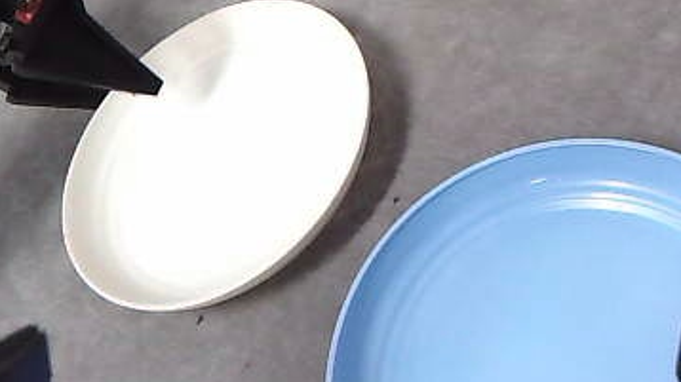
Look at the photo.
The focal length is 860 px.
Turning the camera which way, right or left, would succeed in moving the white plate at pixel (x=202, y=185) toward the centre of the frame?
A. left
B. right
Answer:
A
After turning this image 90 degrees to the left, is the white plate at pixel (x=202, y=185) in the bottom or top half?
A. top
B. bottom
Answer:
B
